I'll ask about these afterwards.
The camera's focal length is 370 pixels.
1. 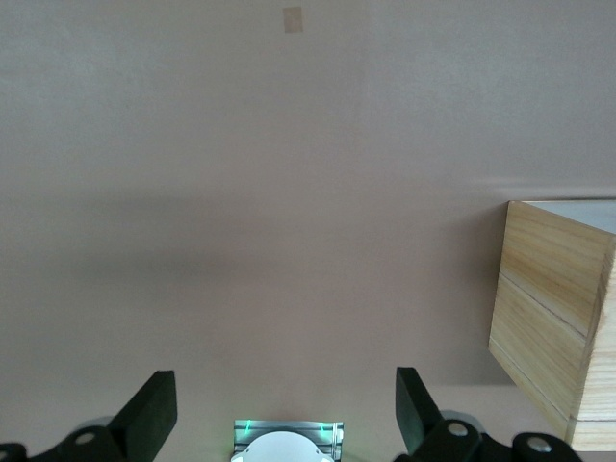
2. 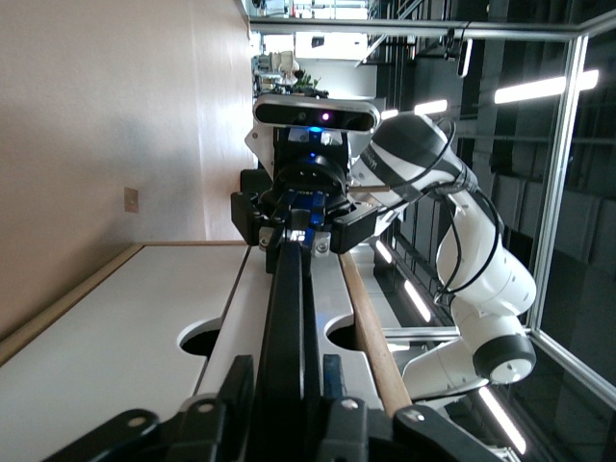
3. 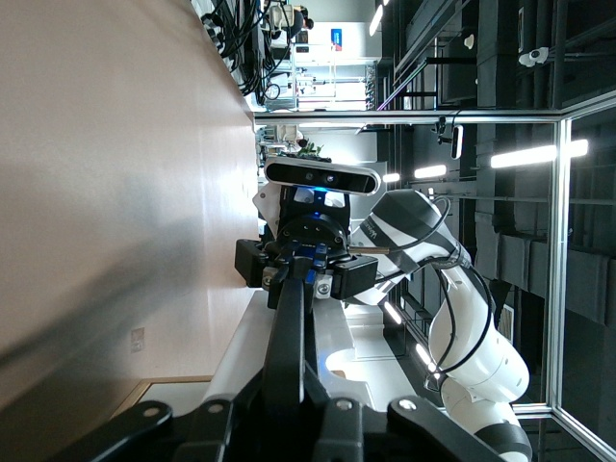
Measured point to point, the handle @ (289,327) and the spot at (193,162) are 50.9 centimetres apart.
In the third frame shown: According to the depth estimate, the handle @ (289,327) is 15.5 centimetres from the camera.
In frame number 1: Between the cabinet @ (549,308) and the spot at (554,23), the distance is 37.1 centimetres.
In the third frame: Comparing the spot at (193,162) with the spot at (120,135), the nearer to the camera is the spot at (120,135).
